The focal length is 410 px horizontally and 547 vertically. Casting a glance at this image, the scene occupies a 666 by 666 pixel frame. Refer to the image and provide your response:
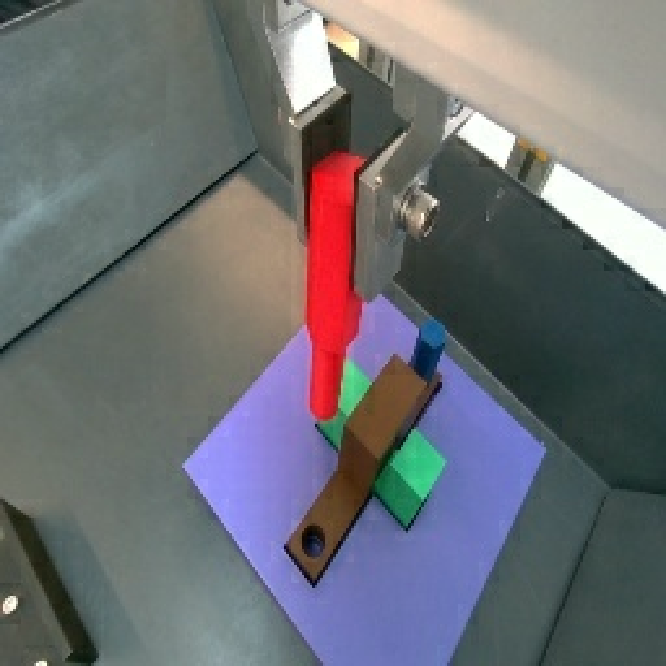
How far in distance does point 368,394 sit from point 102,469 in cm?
27.5

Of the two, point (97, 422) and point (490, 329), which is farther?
point (490, 329)

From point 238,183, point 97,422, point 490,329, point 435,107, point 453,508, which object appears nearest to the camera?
point 435,107

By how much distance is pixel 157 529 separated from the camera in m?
0.37

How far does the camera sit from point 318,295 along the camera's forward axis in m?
0.16

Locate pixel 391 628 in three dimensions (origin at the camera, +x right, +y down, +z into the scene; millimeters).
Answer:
(49, 166, 302)

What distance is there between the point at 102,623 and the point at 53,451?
0.14 metres

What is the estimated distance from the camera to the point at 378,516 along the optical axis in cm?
33.5

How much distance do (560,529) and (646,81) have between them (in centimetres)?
42.3

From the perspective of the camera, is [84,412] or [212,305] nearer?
[84,412]

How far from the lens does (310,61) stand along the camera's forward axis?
0.13 m

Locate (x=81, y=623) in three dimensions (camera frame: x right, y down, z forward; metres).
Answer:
(-0.203, 0.182, 0.335)

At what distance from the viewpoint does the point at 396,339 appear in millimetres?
408

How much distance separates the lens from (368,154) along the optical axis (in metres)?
0.47

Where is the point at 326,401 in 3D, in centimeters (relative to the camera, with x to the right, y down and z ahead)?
(0.0, 2.5, 19.9)

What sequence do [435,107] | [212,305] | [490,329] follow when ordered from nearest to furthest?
[435,107], [490,329], [212,305]

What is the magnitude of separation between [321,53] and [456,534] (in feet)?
0.99

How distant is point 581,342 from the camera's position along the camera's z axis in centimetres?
38.1

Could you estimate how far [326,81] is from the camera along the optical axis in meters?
0.13

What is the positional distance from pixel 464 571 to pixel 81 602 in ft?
1.05

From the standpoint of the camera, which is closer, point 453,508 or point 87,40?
point 453,508

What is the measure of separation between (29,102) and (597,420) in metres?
0.65

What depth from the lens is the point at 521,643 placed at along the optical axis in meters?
0.35
